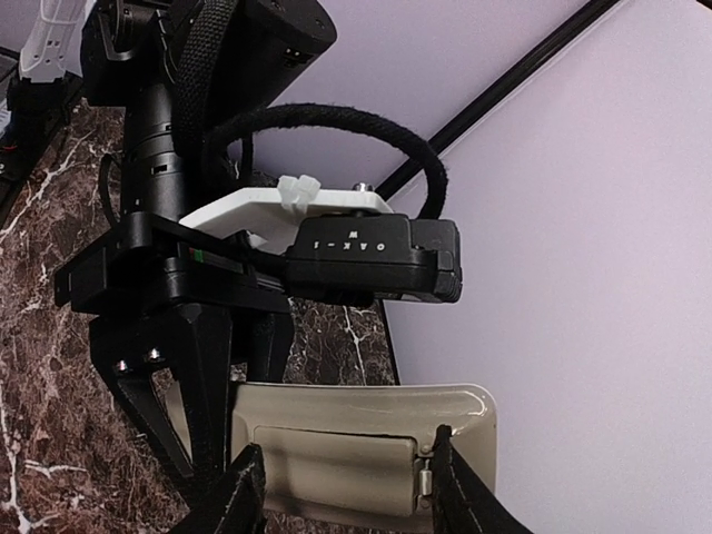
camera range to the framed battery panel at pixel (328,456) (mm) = 106
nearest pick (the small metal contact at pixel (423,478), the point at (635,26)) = small metal contact at pixel (423,478)
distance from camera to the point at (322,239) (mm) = 116
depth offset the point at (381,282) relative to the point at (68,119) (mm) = -401
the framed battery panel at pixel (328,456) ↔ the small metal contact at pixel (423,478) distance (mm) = 30
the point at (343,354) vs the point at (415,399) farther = point at (343,354)
